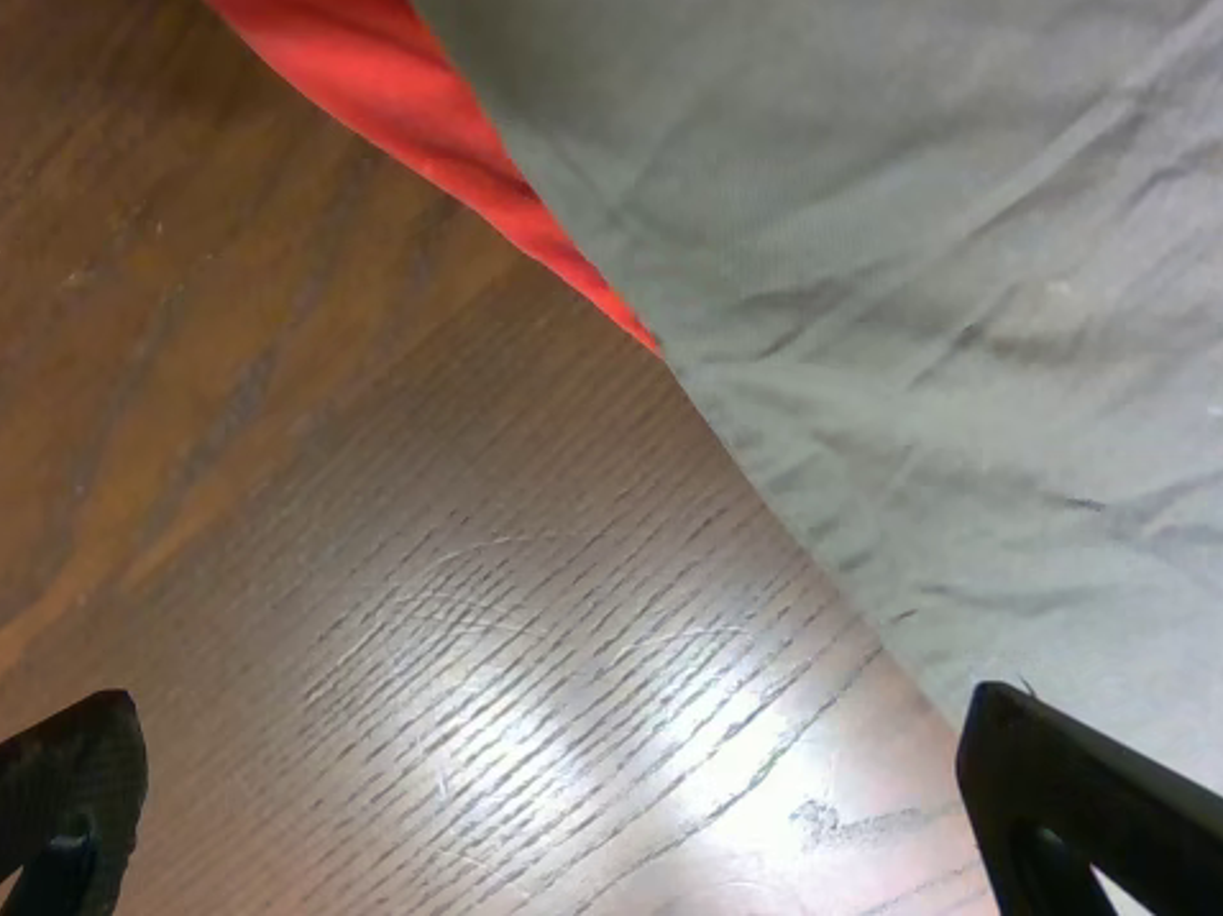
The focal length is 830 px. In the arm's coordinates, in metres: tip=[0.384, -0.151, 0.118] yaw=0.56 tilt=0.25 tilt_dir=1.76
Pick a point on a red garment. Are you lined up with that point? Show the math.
Red garment: pixel (351, 47)
Where the gripper would land: (502, 492)
Offset right in the picture: about -0.033 m
Offset up in the picture: about 0.105 m
Picture right, in the arm's axes = (cos(yaw), sin(yaw)) = (cos(0.56), sin(0.56)) = (0.847, 0.531)
Picture up, in the arm's axes = (-sin(yaw), cos(yaw)) = (-0.531, 0.847)
Move = offset right * picture right + offset up * picture up = -0.033 * (0.847, 0.531) + 0.105 * (-0.531, 0.847) = (-0.084, 0.071) m
Target = tip + move = (0.384, -0.151) + (-0.084, 0.071) = (0.300, -0.080) m
Distance to move = sqrt((-0.084)^2 + 0.071^2) = 0.110 m
Lined up (within 0.02 m)? 0.110 >= 0.02, so no
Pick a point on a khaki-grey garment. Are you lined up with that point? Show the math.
Khaki-grey garment: pixel (970, 221)
Where the gripper would land: (502, 492)
Offset right in the picture: about 0.110 m
Offset up in the picture: about 0.069 m
Picture right, in the arm's axes = (cos(yaw), sin(yaw)) = (cos(0.56), sin(0.56)) = (0.847, 0.531)
Picture up, in the arm's axes = (-sin(yaw), cos(yaw)) = (-0.531, 0.847)
Move = offset right * picture right + offset up * picture up = 0.110 * (0.847, 0.531) + 0.069 * (-0.531, 0.847) = (0.057, 0.117) m
Target = tip + move = (0.384, -0.151) + (0.057, 0.117) = (0.441, -0.034) m
Distance to move = sqrt(0.057^2 + 0.117^2) = 0.130 m
Lined up (within 0.02 m)? 0.130 >= 0.02, so no
